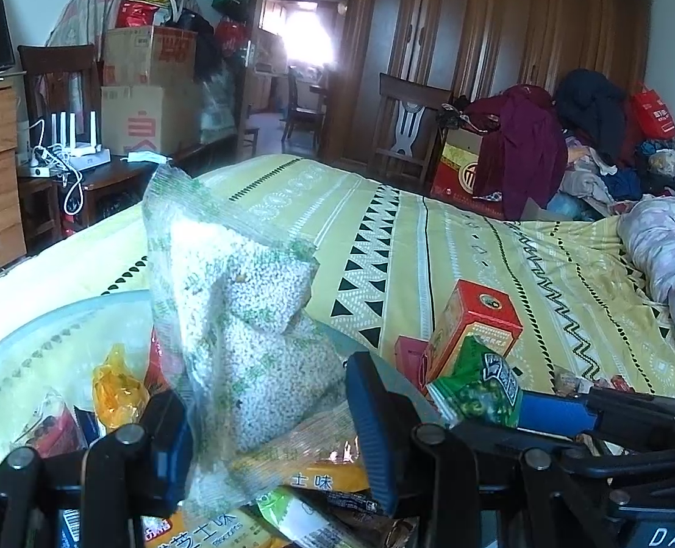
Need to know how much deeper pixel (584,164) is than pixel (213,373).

1.38 meters

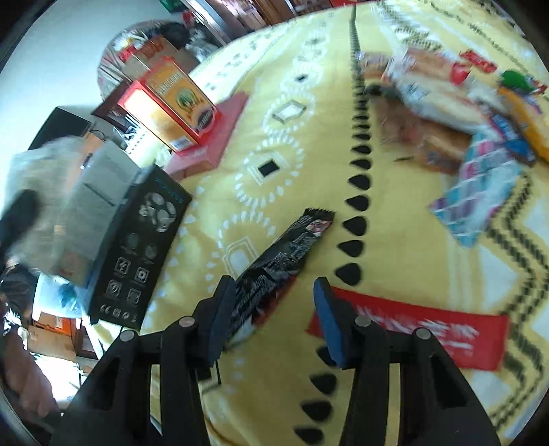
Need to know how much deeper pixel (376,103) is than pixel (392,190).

0.04 meters

